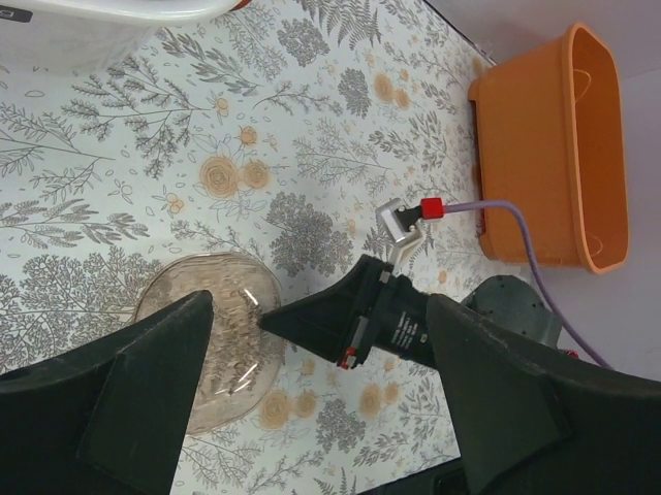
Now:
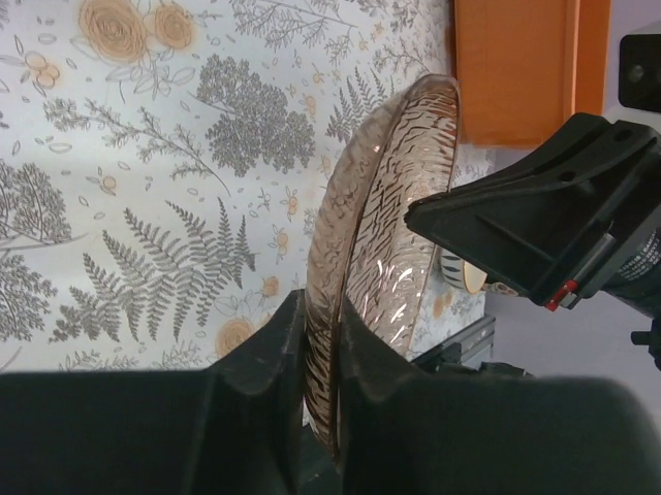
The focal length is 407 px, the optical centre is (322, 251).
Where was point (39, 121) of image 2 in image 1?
[166, 233]
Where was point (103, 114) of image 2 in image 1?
[204, 230]
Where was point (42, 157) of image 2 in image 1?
[164, 255]
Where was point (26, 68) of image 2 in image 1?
[165, 202]
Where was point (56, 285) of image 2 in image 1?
hidden
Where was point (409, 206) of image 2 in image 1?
moved
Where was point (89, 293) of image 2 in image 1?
hidden
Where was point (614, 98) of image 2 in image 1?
[639, 225]
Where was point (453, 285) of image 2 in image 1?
hidden
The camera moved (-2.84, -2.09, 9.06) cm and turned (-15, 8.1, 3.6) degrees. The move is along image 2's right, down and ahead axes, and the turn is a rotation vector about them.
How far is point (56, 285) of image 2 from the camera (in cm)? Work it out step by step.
In image 1: hidden, so can't triangulate
Estimated depth ≈ 23.3 cm
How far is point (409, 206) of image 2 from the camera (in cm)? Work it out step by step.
In image 1: it moved, so can't triangulate
Estimated depth ≈ 21.5 cm
